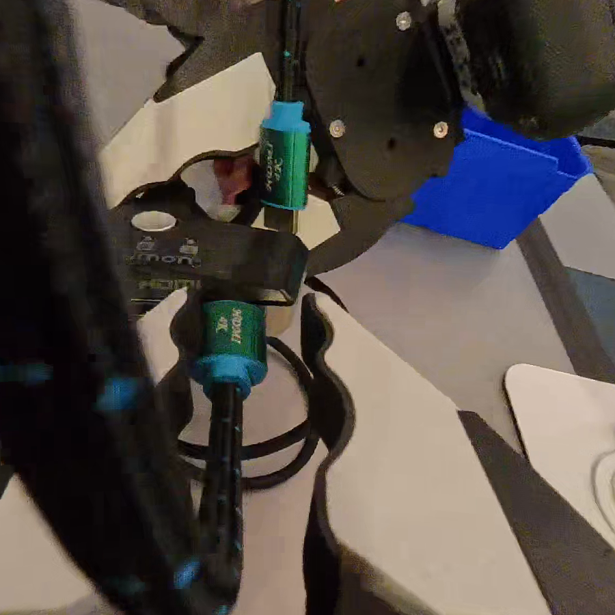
Find the depth of the surface at (445, 155). roughly 22.7cm
Find the depth of the surface at (314, 79). roughly 20.1cm
Find the depth of the surface at (180, 339). roughly 11.5cm
Find the depth of the surface at (174, 580). roughly 5.7cm
Find the depth of the surface at (472, 609). roughly 6.4cm
Find the depth of the surface at (598, 389). roughly 45.8cm
